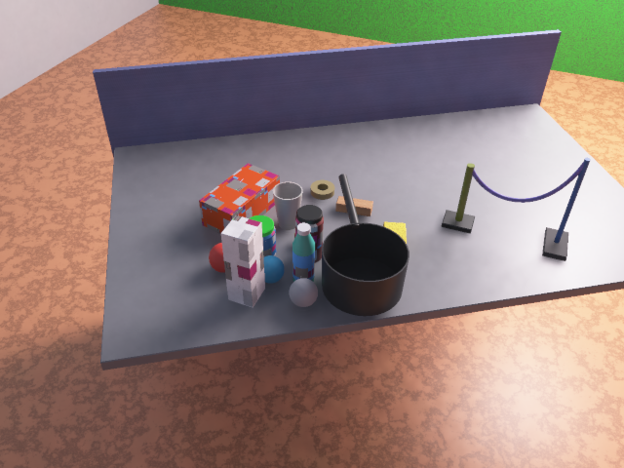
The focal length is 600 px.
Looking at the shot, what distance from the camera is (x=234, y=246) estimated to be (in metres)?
1.276

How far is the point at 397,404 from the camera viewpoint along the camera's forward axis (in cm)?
209.9

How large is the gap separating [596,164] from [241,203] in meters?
1.107

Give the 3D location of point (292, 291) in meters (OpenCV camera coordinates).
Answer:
(-0.043, 0.130, 1.357)

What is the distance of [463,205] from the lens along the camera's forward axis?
157.4 cm

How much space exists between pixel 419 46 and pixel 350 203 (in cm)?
70.2

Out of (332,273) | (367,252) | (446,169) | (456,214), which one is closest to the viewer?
(332,273)

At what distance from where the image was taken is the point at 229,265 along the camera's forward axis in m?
1.323

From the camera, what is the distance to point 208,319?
1.358m

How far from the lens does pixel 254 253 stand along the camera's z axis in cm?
130.8

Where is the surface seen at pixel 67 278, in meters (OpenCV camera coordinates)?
(-1.048, 0.190, 2.539)

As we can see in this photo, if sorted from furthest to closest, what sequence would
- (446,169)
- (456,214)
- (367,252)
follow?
(446,169) → (456,214) → (367,252)

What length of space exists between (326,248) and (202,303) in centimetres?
31.9

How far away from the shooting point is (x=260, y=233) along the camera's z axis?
1311 millimetres

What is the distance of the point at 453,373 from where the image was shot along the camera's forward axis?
2199mm

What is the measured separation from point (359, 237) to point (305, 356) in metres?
0.910

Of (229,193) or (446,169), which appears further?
(446,169)

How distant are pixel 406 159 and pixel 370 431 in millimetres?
915

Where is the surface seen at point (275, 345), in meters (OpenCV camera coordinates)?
(-0.140, 0.427, 2.284)

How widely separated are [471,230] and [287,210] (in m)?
0.490

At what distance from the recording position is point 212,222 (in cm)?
157.4

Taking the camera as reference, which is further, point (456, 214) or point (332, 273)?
point (456, 214)
